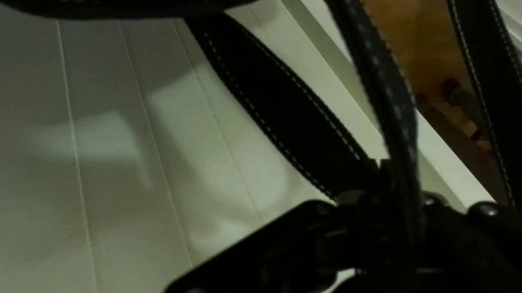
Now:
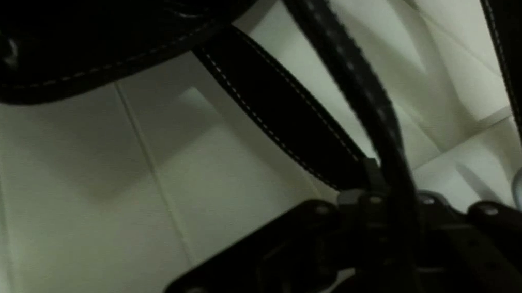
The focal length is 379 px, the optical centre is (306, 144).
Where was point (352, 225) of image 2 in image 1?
on the gripper
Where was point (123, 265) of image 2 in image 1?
out of view
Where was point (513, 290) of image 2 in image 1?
on the gripper
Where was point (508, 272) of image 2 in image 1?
on the gripper
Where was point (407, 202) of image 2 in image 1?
on the gripper
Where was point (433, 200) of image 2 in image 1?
on the gripper
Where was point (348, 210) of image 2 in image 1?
on the gripper
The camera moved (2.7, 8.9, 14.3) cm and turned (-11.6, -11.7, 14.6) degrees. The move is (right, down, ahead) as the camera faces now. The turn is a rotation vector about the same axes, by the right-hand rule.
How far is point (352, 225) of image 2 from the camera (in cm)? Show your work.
Same point in image 1: it moves with the camera, so can't triangulate
Depth ≈ 12.2 cm
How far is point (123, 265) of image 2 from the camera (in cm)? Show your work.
Same point in image 1: out of view, so can't triangulate
Depth ≈ 21.5 cm
